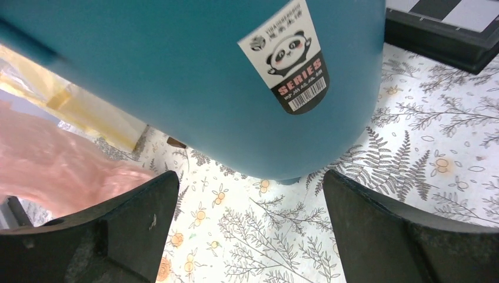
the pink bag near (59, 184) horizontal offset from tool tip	18 cm to the left
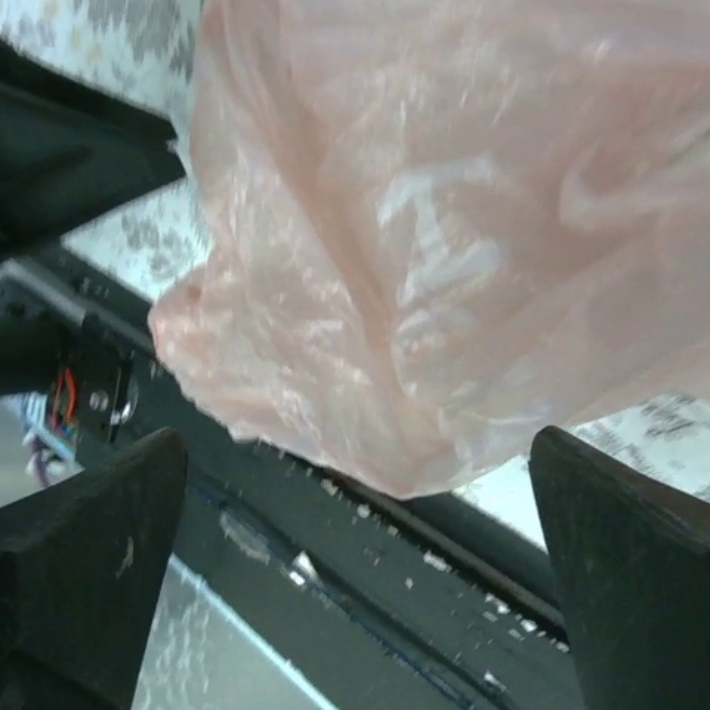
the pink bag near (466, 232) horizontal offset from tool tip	4 cm to the right
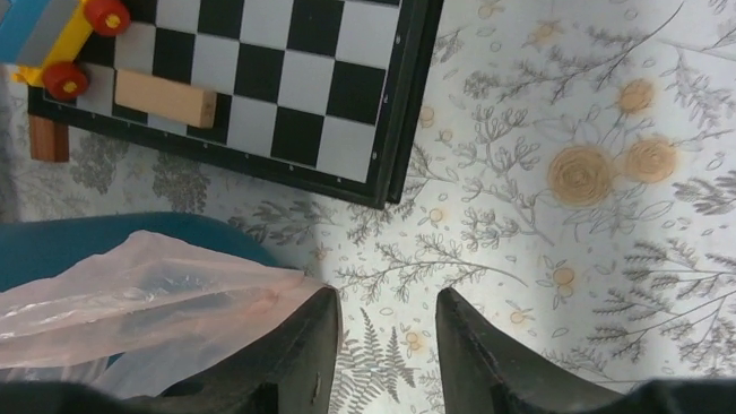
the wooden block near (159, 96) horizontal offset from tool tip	16 cm to the left
